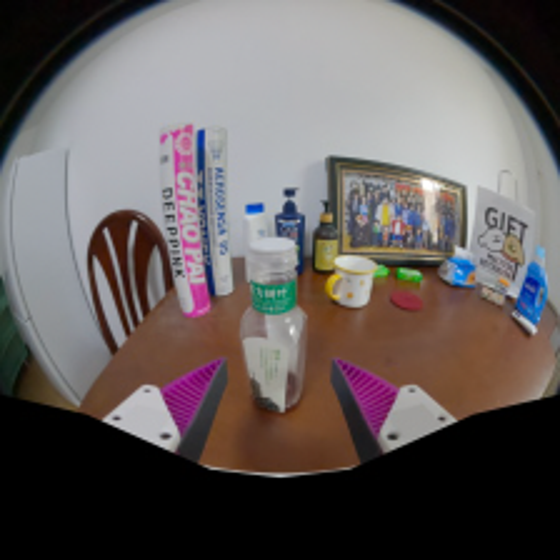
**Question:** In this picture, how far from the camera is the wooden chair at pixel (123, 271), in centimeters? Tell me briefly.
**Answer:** From the viewpoint of this photo, the wooden chair at pixel (123, 271) is 62.6 centimeters away.

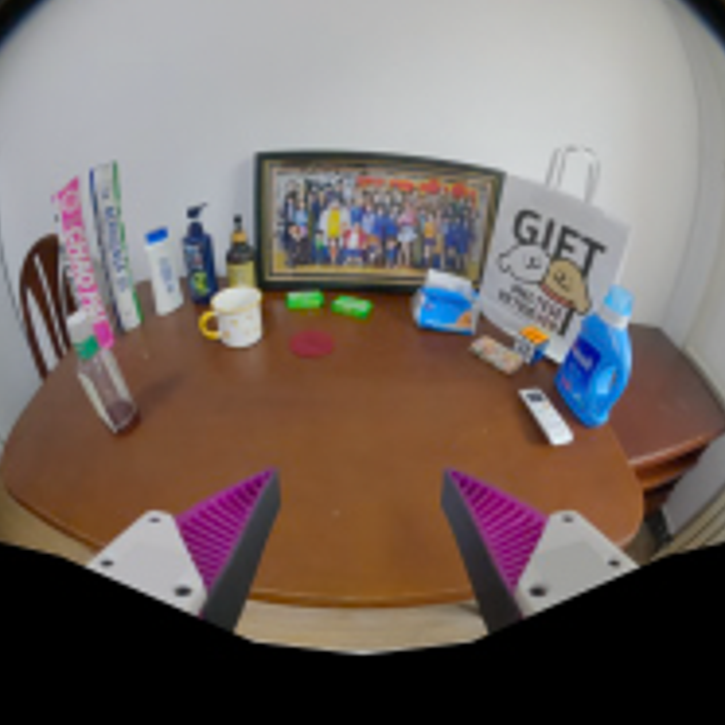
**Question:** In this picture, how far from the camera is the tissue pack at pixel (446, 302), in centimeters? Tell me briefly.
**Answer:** From the viewpoint of this photo, the tissue pack at pixel (446, 302) is 69.8 centimeters away.

